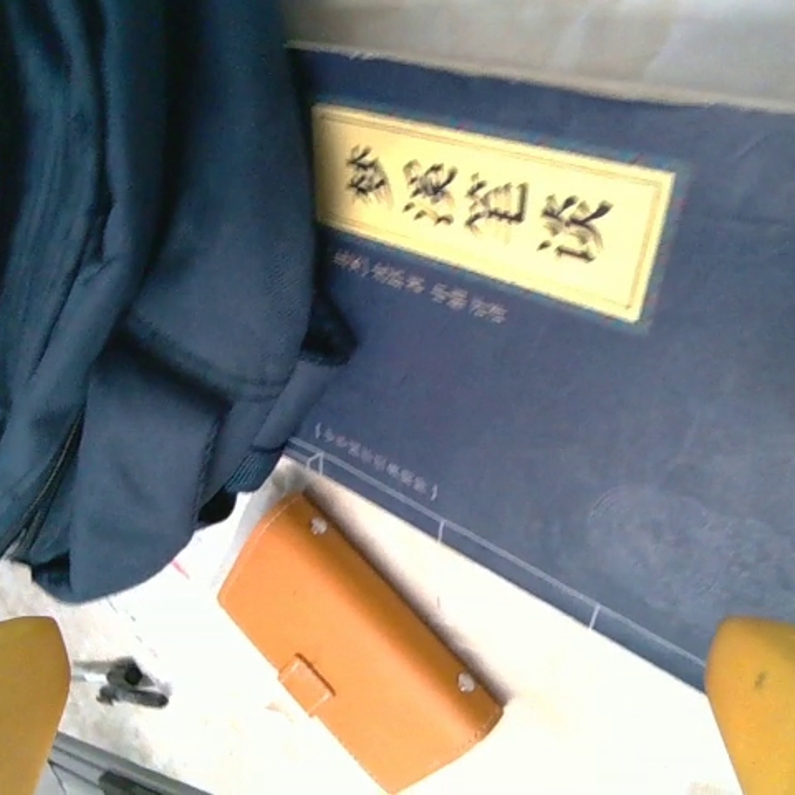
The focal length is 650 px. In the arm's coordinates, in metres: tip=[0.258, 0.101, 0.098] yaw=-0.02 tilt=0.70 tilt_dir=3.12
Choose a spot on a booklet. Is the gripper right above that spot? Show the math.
Booklet: at (683, 416)
Going straight down, the gripper lands at: (615, 437)
Gap right in the picture ≈ 0.014 m
Gap up in the picture ≈ 0.008 m
Picture right, in the arm's axes = (cos(yaw), sin(yaw)) = (cos(-0.02), sin(-0.02)) = (1.000, -0.020)
Picture up, in the arm's axes = (-sin(yaw), cos(yaw)) = (0.020, 1.000)
Move = gap right · picture right + gap up · picture up = 0.014 · (1.000, -0.020) + 0.008 · (0.020, 1.000) = (0.014, 0.008) m
New position = tip + move = (0.258, 0.101) + (0.014, 0.008) = (0.272, 0.109) m
Length of the move = √(0.014² + 0.008²) = 0.016 m
Lined up (within 0.02 m)? 0.016 < 0.02, so yes
